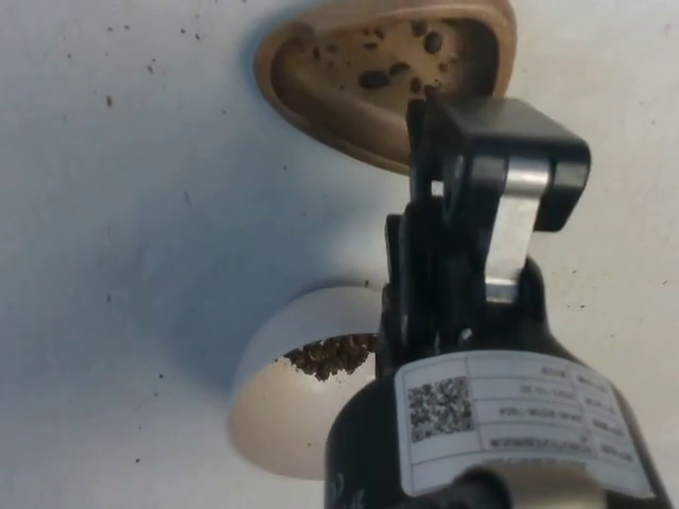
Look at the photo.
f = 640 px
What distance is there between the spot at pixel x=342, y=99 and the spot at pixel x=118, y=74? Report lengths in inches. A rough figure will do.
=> 3 in
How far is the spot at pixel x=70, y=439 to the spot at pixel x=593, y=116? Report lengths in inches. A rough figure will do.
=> Close to 13 in.
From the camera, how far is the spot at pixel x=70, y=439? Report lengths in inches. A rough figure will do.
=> The camera is 15 in from the spot at pixel x=70, y=439.
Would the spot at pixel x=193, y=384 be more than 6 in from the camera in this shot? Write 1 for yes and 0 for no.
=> 1
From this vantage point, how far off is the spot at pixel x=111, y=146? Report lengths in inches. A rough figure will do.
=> It's 10 in away.
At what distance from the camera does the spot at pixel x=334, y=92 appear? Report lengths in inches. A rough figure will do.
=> Depth: 10 in.
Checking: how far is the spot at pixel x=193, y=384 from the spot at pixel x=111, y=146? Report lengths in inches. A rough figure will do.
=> Somewhere around 6 in.
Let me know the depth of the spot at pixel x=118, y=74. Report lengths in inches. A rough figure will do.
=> I'd say 10 in.
